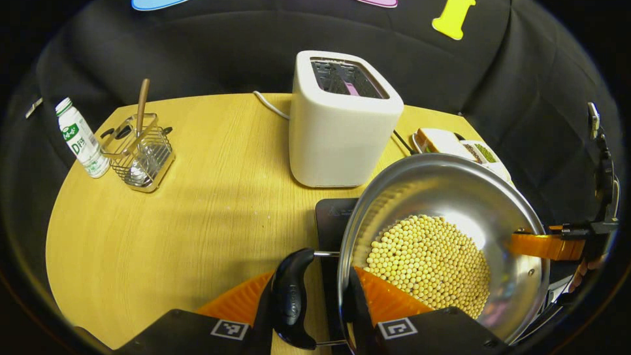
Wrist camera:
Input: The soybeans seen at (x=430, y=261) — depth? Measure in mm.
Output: 186 mm
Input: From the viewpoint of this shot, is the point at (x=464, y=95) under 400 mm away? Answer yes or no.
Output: no
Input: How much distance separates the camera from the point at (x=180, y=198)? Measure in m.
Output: 0.281 m
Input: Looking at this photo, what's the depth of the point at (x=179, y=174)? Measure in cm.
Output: 30.9 cm
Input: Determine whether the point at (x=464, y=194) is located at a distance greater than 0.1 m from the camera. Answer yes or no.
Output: yes
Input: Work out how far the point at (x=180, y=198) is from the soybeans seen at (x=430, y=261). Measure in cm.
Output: 35.3 cm
